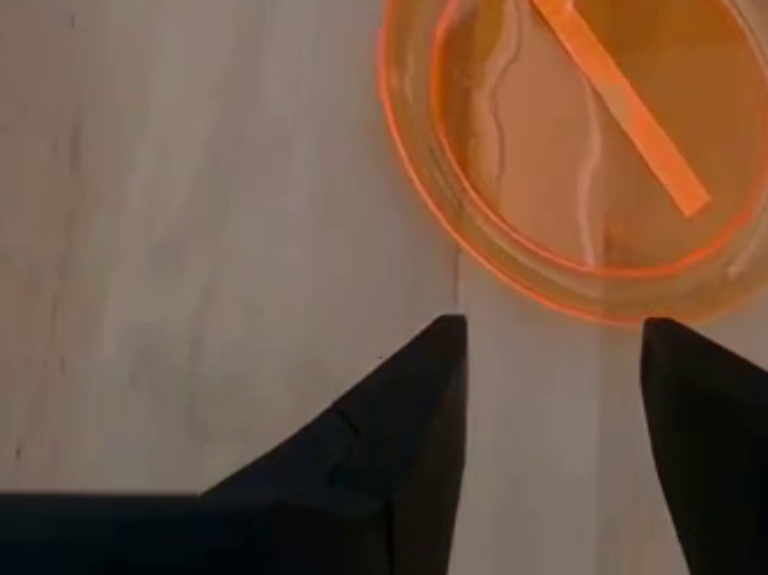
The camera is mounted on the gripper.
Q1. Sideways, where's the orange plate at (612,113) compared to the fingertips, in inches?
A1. 1.1 to the right

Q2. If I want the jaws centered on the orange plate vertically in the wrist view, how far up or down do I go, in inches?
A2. 0.3 up

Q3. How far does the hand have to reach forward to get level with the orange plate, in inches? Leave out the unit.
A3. 5.7

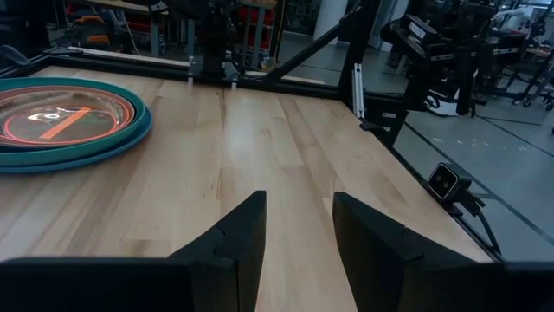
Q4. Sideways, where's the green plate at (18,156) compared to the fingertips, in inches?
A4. 11.5 to the left

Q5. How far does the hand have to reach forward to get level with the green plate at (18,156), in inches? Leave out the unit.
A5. 7.3

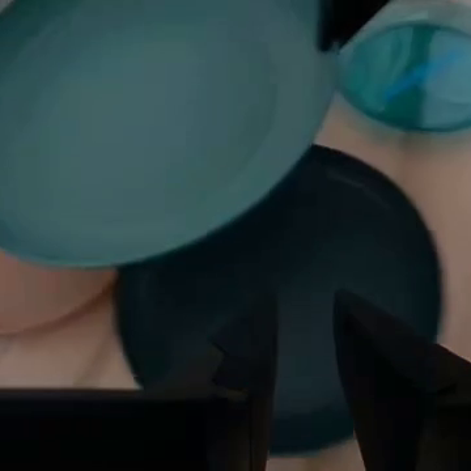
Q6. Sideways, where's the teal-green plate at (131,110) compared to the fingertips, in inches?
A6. 3.6 to the left

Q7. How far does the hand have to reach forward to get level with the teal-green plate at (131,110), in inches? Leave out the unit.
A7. 6.2

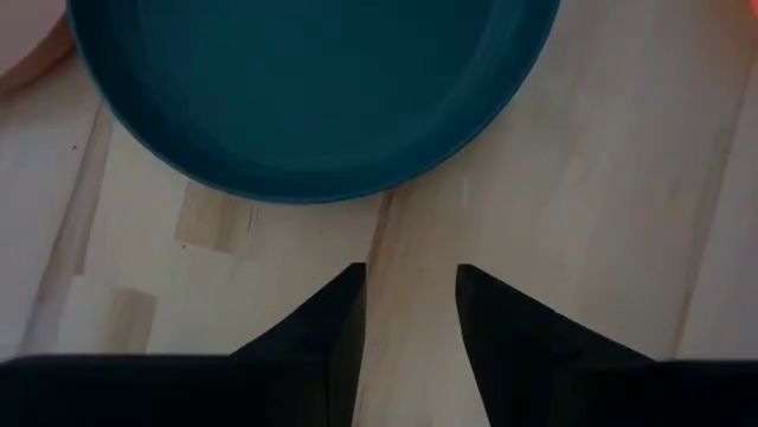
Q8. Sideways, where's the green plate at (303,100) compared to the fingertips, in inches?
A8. 1.7 to the left

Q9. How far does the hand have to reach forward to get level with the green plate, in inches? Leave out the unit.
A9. 3.0

